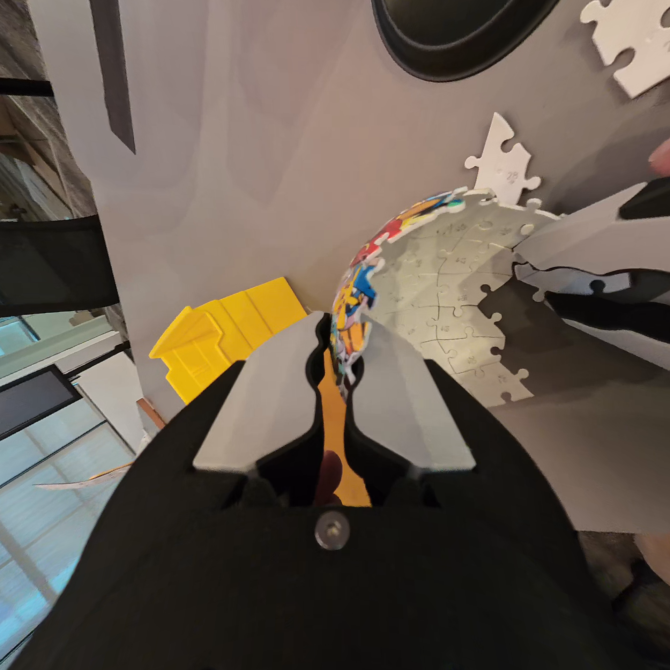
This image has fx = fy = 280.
Does the spot at (211, 59) lie farther from the camera than the spot at (632, 381)? Answer: yes
Distance of the spot at (12, 595) from the lens? Answer: 3.090 meters
The spot at (10, 586) or the spot at (645, 209): which one is farther away from the camera? Answer: the spot at (10, 586)
Taking depth into account, what's the distance between the spot at (52, 420) and the spot at (632, 381)? Answer: 5.560 meters
